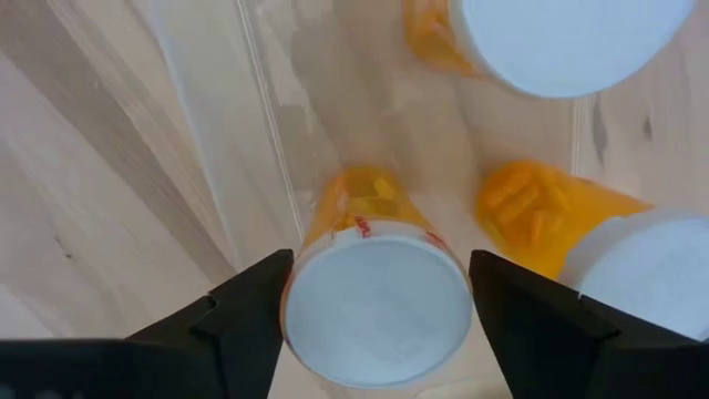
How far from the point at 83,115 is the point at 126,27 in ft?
0.124

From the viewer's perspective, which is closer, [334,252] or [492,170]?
[334,252]

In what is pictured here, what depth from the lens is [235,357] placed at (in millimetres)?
67

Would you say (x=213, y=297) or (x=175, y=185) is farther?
(x=175, y=185)

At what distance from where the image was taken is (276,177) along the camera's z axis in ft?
0.485

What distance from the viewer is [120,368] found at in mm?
38

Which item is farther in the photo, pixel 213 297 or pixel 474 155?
pixel 474 155

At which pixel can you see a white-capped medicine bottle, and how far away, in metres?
(373,299), 0.084 metres

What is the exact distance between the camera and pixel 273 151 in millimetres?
144

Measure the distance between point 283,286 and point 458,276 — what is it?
43 millimetres

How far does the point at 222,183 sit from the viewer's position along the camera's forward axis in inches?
5.79

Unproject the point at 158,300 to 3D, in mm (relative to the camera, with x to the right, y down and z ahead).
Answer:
(-89, 46, 165)

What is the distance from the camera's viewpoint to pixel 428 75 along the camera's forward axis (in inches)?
5.35

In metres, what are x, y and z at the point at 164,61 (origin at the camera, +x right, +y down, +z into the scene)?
(-0.068, -0.051, 0.130)

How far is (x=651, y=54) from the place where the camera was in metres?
0.071

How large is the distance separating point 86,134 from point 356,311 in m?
0.127

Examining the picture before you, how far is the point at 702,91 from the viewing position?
0.467ft

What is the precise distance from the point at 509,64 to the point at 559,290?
0.158ft
